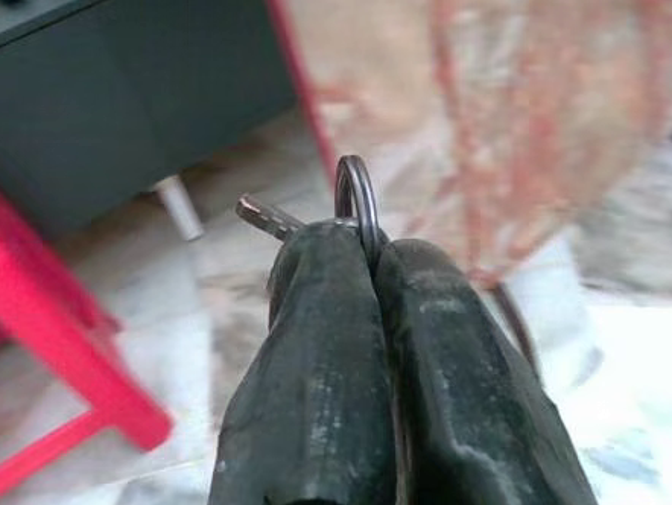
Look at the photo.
Q: Now find how far the spot at column 87, row 315 is from the spot at column 199, row 365. (in mm) Just the number.
A: 233
Q: closest to cam between the spot at column 95, row 75 and the spot at column 87, row 315?
A: spot at column 95, row 75
Q: Which one is more in the foreground, the spot at column 199, row 365 or the spot at column 379, row 403?
A: spot at column 379, row 403
Q: How far is the spot at column 379, row 403 from the spot at column 362, row 259? (in mm) Just the number.
A: 27
